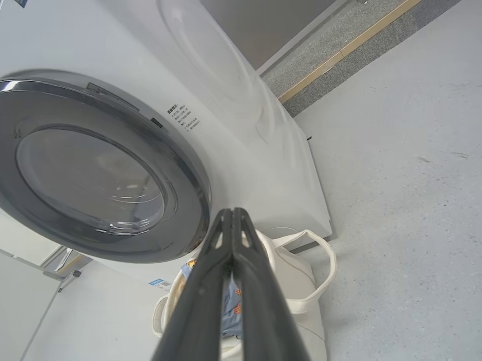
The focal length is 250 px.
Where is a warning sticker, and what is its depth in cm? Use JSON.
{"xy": [179, 112], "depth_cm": 38.3}
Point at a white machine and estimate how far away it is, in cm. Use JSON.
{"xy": [121, 132], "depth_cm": 37.3}
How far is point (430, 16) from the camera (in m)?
0.803
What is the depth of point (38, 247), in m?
2.034
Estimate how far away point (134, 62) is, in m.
0.337
